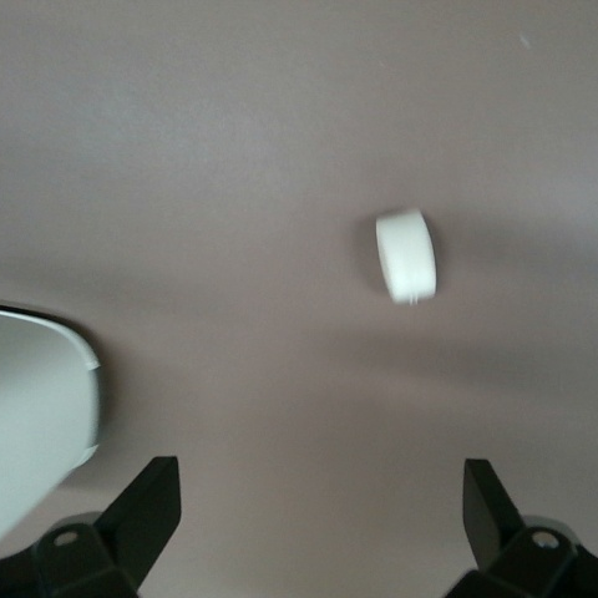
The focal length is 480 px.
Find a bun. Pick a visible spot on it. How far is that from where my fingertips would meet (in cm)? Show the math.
Where the fingertips would meet: pixel (321, 486), depth ~ 16.4 cm
Bun: pixel (405, 257), depth ~ 34.2 cm
Ahead = object depth - fingertip depth = 34.2 - 16.4 = 17.8 cm
Right of the fingertips ~ 4.9 cm
Down from the fingertips ~ -9.6 cm
Distance = sqrt(ahead**2 + right**2 + down**2) = sqrt(17.8**2 + 4.9**2 + (-9.6)**2) = 20.8 cm
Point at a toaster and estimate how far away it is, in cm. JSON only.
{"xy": [10, 424], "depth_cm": 31.8}
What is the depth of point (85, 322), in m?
0.389
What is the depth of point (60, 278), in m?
0.381
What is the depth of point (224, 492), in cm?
42.3
